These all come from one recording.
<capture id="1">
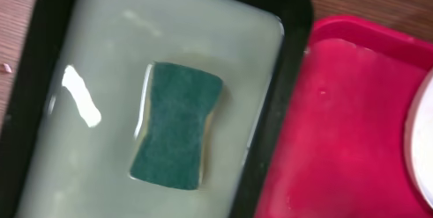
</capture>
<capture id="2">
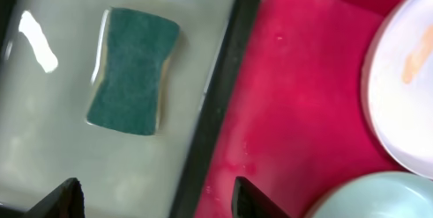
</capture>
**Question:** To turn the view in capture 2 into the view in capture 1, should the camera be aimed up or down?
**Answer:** Up

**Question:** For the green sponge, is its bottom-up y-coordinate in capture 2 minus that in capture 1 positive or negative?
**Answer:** Positive

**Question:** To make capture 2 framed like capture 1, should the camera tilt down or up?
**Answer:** Up

